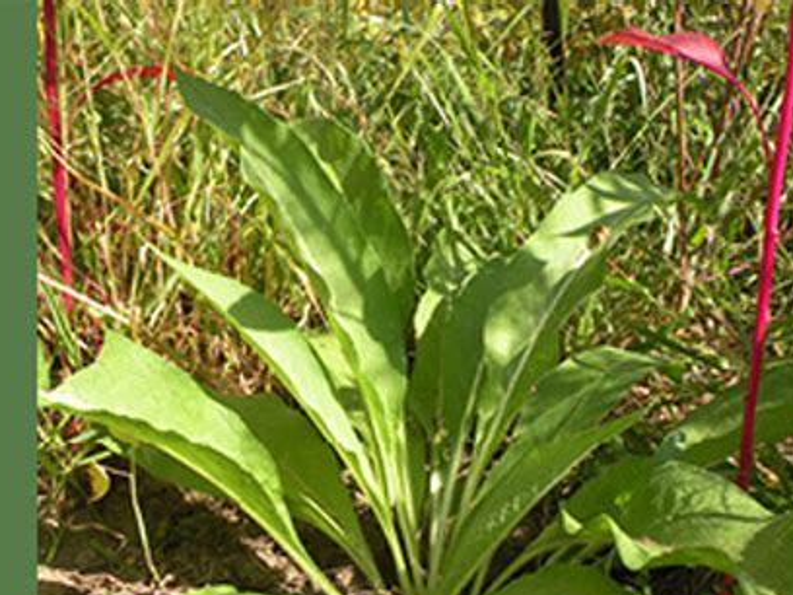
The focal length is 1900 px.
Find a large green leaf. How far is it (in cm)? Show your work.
Location: (335, 240)
Edge pixels: (191, 76), (397, 492)
Apparent size = √((397 − 191)² + (492 − 76)²) = 464 px
Real size ≈ 25.0 cm
Depth = focal length × real size ÷ apparent size = 1900 × 25.0 ÷ 464 = 102.4 cm
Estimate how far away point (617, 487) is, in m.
0.963
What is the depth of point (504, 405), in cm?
102.3
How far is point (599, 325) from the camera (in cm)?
117.0
